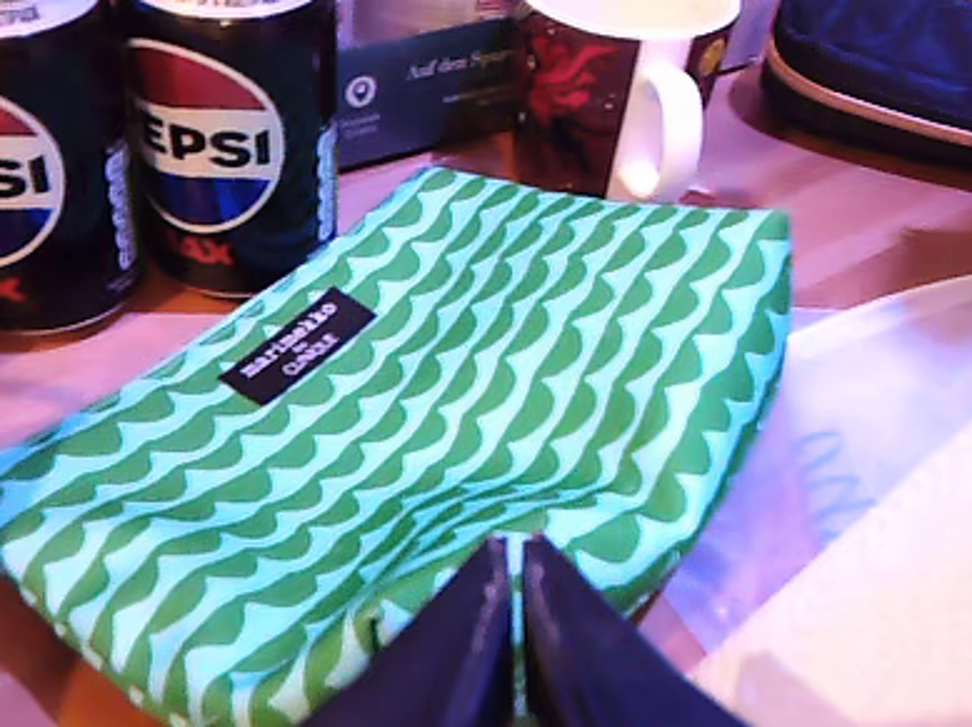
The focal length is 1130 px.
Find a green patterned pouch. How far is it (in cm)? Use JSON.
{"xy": [408, 435], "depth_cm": 31.2}
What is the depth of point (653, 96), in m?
0.388
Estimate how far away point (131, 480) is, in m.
0.283
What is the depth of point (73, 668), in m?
0.269
